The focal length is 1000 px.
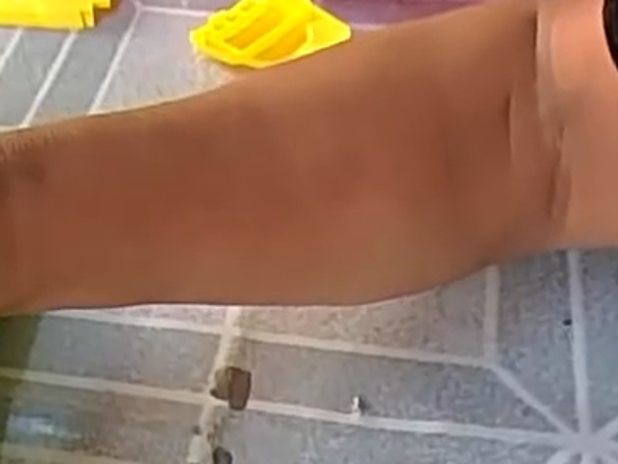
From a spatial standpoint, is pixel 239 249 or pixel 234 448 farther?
pixel 234 448

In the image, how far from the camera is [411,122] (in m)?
0.304

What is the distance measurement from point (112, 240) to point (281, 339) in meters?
0.109

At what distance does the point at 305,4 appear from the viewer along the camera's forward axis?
495mm

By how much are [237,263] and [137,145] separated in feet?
0.160

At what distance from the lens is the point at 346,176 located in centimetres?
29.3

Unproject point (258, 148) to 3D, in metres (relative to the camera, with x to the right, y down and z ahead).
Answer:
(-0.014, -0.023, 0.277)

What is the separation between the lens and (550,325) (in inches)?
13.88

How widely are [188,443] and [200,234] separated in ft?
0.260

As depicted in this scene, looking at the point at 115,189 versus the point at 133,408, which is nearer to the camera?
the point at 115,189

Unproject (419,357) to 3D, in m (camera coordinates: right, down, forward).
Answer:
(0.037, 0.043, 0.344)

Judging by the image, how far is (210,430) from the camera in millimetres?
316

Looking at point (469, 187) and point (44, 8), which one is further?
point (44, 8)

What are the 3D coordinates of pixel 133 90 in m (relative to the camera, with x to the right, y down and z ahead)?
(-0.082, -0.067, 0.464)

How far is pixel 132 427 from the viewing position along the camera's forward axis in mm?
317

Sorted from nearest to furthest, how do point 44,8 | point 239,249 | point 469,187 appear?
point 239,249 → point 469,187 → point 44,8

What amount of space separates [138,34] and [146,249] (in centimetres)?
24.5

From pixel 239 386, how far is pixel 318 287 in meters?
0.049

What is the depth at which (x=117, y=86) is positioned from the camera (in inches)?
18.22

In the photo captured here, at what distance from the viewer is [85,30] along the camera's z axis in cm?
48.6

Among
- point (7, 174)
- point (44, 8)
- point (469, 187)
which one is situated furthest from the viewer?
point (44, 8)

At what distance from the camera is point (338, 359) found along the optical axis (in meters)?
0.343
